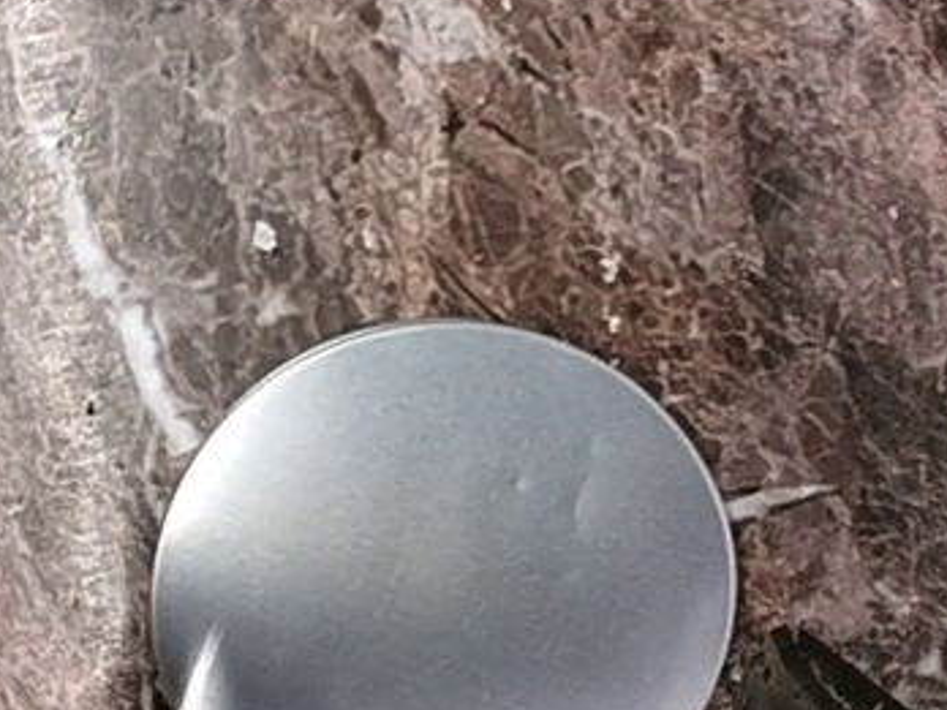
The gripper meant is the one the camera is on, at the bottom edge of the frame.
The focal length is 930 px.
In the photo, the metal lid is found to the right of the gripper.
